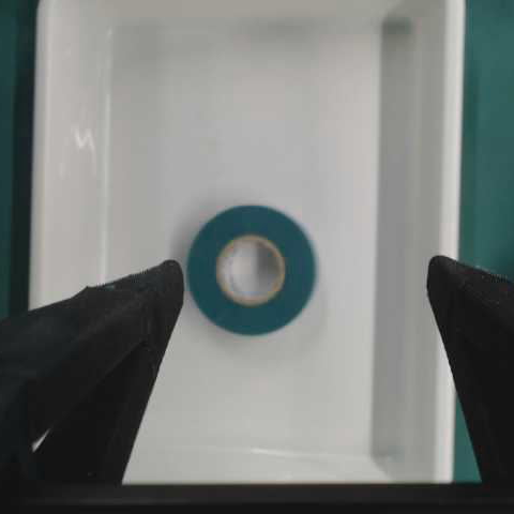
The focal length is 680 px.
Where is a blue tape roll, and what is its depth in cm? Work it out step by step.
Location: (262, 224)
Opposite edges: (251, 206), (251, 334)
Apparent size = 334 − 206 = 128 px
Real size ≈ 7.0 cm
Distance from the camera = focal length × real size ÷ apparent size = 680 × 7.0 ÷ 128 = 37.2 cm
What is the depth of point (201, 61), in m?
0.397
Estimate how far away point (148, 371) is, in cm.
14.4
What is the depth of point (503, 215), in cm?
37.3
